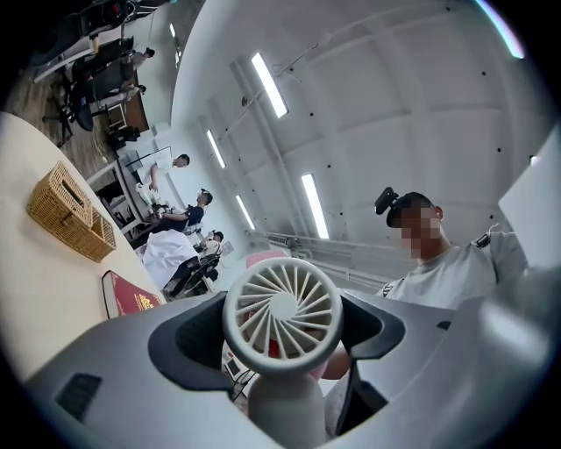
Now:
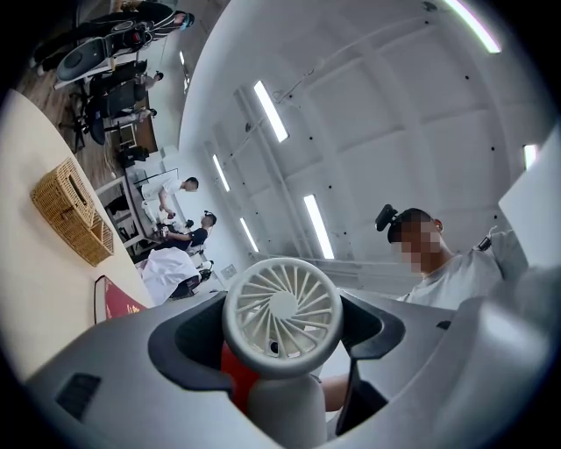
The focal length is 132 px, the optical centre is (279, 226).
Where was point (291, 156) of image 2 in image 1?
[290, 132]
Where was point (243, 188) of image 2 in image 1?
[239, 165]
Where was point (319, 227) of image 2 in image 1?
[316, 207]
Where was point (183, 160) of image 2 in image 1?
[176, 137]
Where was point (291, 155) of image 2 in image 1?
[290, 131]
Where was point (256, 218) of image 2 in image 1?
[252, 196]
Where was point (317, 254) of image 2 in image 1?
[313, 233]
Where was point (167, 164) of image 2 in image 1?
[160, 142]
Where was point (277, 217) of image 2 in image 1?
[274, 195]
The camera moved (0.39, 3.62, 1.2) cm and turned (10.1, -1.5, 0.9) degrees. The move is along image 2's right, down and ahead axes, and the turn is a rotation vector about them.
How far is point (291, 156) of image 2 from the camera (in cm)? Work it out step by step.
Match in image 1: (290, 132)
Lens distortion: too large to triangulate
Depth ≈ 292.3 cm
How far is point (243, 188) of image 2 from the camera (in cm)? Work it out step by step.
Match in image 1: (239, 165)
Lens distortion: small
With the camera's turn undone = (239, 165) rotated by (-10.1, 1.5, -0.9) degrees = (244, 192)
Parallax in y = 192 − 188 = 4 px, too small to triangulate
Depth ≈ 446.2 cm
